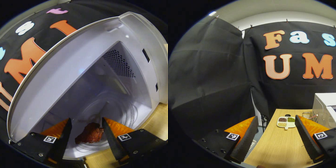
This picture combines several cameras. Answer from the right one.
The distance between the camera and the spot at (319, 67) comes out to 49.9 centimetres.
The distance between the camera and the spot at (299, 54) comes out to 59.9 centimetres.
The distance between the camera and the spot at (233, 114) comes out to 68.5 centimetres.
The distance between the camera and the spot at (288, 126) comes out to 42.0 centimetres.
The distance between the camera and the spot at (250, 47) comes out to 95.4 centimetres.
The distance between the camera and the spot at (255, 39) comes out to 87.7 centimetres.
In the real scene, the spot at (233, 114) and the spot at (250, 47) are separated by 96.9 centimetres, point to point.
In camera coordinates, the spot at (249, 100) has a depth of 94.3 centimetres.
